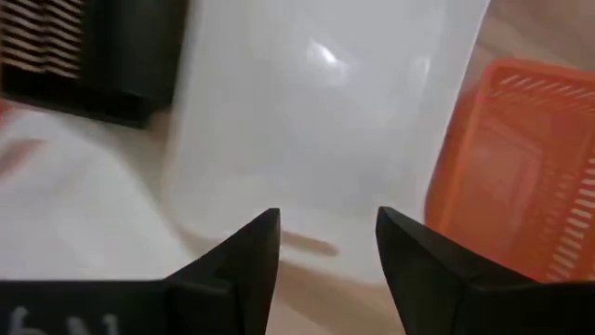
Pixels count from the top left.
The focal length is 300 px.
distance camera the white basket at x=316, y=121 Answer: about 9 in
